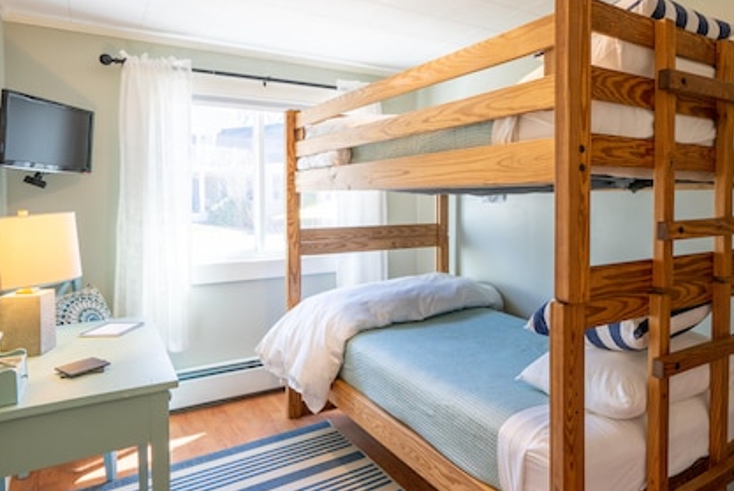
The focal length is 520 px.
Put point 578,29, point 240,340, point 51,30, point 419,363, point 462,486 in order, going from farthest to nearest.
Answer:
point 240,340 > point 51,30 > point 419,363 > point 462,486 > point 578,29

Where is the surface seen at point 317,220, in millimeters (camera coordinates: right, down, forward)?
(-343, -196, 3944)

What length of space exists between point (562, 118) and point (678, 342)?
3.33 ft

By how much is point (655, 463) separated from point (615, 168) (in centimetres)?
88

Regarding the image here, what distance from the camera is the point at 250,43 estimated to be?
3.37 metres

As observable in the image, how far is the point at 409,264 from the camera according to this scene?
4.16 metres

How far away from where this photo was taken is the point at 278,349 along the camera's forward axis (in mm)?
3068

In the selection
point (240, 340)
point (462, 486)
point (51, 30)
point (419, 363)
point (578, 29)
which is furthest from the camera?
point (240, 340)

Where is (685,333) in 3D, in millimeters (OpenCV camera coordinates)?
(1153, 319, 1765)

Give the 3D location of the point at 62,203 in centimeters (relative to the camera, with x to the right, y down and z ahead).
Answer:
(-167, -25, 315)

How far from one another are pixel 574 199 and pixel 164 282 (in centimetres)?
269

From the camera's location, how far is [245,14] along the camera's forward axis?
9.29 ft

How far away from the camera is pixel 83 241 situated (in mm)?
3224

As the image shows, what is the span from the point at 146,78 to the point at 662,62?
2844 millimetres

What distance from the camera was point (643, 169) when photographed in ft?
4.56

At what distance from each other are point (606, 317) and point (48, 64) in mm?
3178

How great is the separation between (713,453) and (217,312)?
2.90m

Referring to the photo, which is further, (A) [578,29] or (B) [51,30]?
(B) [51,30]

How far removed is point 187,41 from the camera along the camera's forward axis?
10.9 feet

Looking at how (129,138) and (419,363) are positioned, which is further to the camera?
(129,138)

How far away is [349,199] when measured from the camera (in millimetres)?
3786

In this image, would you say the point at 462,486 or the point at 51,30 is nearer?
the point at 462,486

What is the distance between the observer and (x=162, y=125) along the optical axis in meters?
3.22
